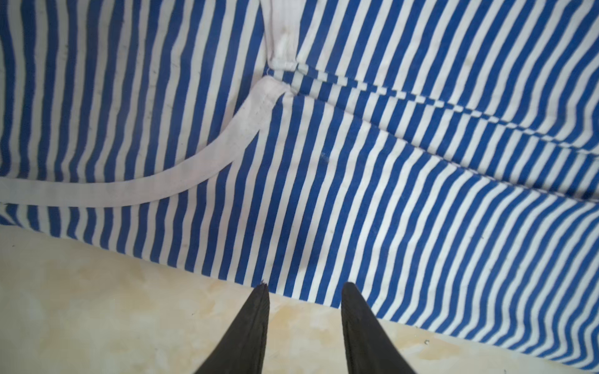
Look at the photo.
Input: Can you estimate how far the surface at (302, 348) is from the surface at (73, 350)? (in millimeters)
Output: 152 mm
Input: What's the camera depth reading for the surface at (329, 20)? (in millimeters)
Output: 100 mm
Input: which of the surface at (73, 350) and the surface at (473, 182) does the camera see from farther away
Output: The surface at (73, 350)
Input: Where along the depth axis is the surface at (118, 131), counting from the camera? (in millimeters)
Output: 111 mm
Input: Compute the depth of the surface at (302, 348) in camera coordinates. (in millimeters)
Output: 137 mm
